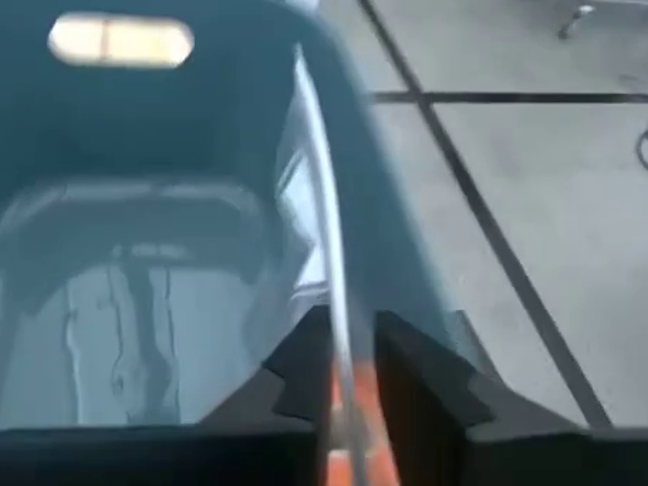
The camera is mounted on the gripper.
the surface at x=502, y=161 camera range ... 172cm.
range the surface at x=57, y=290 to the surface at x=625, y=175 ... 212cm.
3D dist the surface at x=502, y=161 to the surface at x=236, y=316 ... 167cm.
the surface at x=625, y=175 observed depth ... 185cm.
the surface at x=422, y=380 depth value ... 7cm.
depth of the surface at x=57, y=290 ... 23cm.
depth reading for the surface at x=203, y=336 ... 23cm.
the surface at x=236, y=316 distance to camera ... 24cm.
